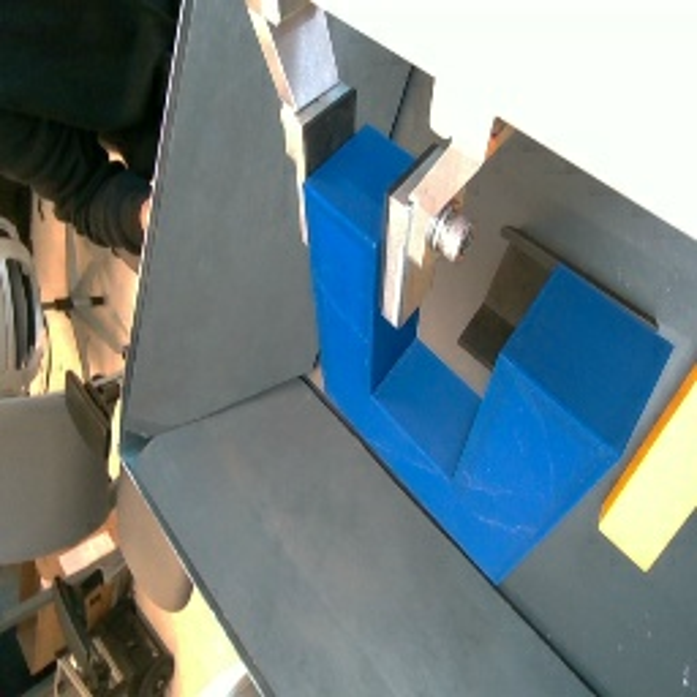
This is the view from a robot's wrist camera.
The spot at (x=270, y=624) appears at a camera distance of 42.8 centimeters.
Checking the spot at (x=178, y=387) against the spot at (x=238, y=605), the one with less depth is the spot at (x=238, y=605).
In this photo, of the spot at (x=445, y=439) and the spot at (x=586, y=513), the one closer to the camera is the spot at (x=445, y=439).
Seen from the camera, of the spot at (x=129, y=592) and the spot at (x=461, y=352) the further one is the spot at (x=129, y=592).
A straight line from the spot at (x=586, y=513) to the spot at (x=461, y=352) would be 15.0 centimeters long.
